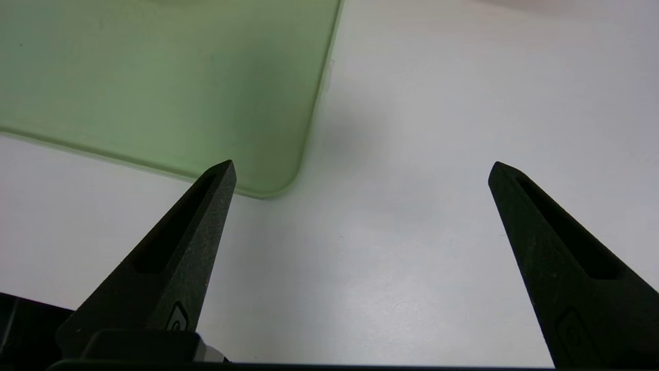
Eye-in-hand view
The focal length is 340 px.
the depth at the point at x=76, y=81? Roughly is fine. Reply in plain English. The point at x=76, y=81 has a depth from the camera of 31cm.
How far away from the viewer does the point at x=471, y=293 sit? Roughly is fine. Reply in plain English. The depth at the point at x=471, y=293 is 30cm.
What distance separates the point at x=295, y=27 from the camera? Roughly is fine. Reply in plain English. Measured from the camera, the point at x=295, y=27 is 31cm away.
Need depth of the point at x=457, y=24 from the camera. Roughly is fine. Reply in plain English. The depth of the point at x=457, y=24 is 31cm.
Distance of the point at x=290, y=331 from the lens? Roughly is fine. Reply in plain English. Measured from the camera, the point at x=290, y=331 is 30cm away.
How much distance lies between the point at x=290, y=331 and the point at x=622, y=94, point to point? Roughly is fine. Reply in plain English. The actual distance between the point at x=290, y=331 and the point at x=622, y=94 is close to 38cm.
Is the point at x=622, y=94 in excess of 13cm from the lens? yes
